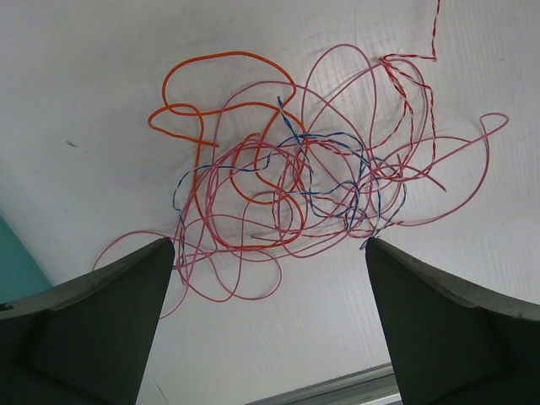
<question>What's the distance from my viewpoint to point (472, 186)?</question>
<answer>23.8 cm</answer>
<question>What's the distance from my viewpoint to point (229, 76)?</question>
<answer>21.3 cm</answer>
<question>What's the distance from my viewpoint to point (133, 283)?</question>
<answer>11.1 cm</answer>
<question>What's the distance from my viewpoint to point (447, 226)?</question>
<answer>25.0 cm</answer>
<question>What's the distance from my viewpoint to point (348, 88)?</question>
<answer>21.5 cm</answer>
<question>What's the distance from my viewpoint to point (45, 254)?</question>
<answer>25.9 cm</answer>
